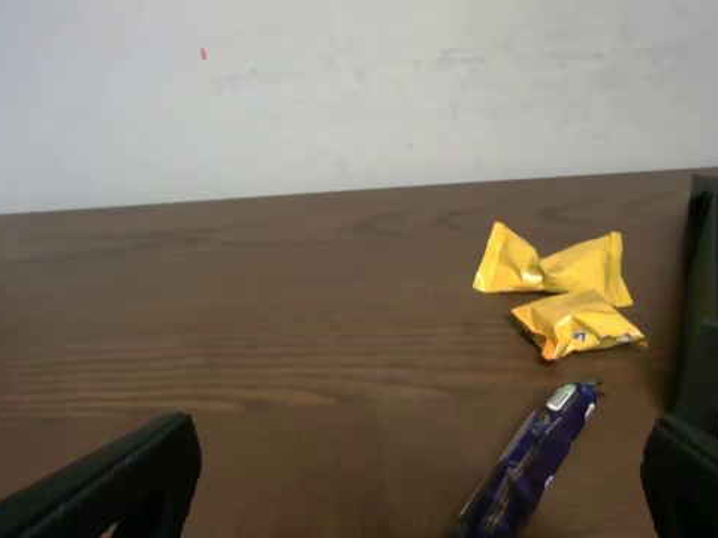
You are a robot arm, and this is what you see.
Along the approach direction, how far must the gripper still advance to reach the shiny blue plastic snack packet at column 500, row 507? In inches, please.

Close to 3.0 inches.

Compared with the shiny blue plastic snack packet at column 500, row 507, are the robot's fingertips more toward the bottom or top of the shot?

The robot's fingertips are nearer the top of the shot than the shiny blue plastic snack packet at column 500, row 507.

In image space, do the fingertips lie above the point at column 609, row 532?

Yes.

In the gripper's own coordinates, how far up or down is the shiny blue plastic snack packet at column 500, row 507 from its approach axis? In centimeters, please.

The gripper should go 11.7 centimeters down.

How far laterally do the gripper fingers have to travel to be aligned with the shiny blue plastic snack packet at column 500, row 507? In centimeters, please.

Approximately 3.8 centimeters right.

